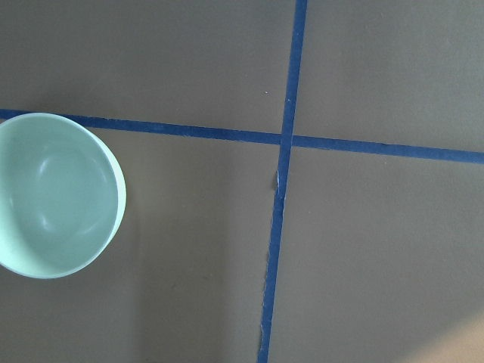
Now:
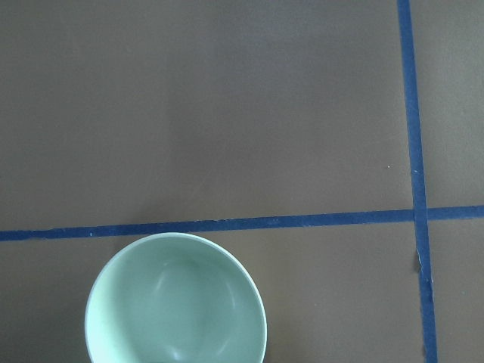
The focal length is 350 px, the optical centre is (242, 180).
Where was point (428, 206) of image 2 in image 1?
[294, 134]
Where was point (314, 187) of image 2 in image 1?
[198, 101]
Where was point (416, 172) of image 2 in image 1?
[289, 101]
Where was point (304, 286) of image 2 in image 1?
[176, 189]
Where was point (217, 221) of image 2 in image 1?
[107, 119]
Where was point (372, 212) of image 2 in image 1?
[245, 131]
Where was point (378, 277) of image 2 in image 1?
[240, 189]
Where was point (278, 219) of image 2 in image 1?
[162, 126]
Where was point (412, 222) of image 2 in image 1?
[278, 146]
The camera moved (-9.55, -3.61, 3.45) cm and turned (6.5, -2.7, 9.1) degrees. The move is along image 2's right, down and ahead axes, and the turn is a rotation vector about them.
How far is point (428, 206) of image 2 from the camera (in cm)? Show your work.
In image 1: (294, 134)
Lens distortion: small
Without the rotation = (294, 134) rotated by (-6.5, 2.7, -9.1) degrees = (306, 165)
Disparity in x = 306 - 428 = -122 px
Pixels from centre = 306 - 242 = 64 px
Depth = (focal length * move right - pixels from centre * move ahead) / disparity = (350 * (-9.55) - 64 * 3.45) / (-122) = (-3342.5 - 220.8) / (-122) = -3563.3 / (-122) = 29.2 cm
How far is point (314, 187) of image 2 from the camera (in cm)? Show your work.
In image 1: (198, 101)
Lens distortion: small
Without the rotation = (198, 101) rotated by (-6.5, 2.7, -9.1) degrees = (207, 148)
Disparity in x = 207 - 314 = -107 px
Pixels from centre = 207 - 242 = -35 px
Depth = (focal length * move right - pixels from centre * move ahead) / disparity = (350 * (-9.55) - (-35) * 3.45) / (-107) = (-3342.5 - (-120.75)) / (-107) = -3221.75 / (-107) = 30.1 cm
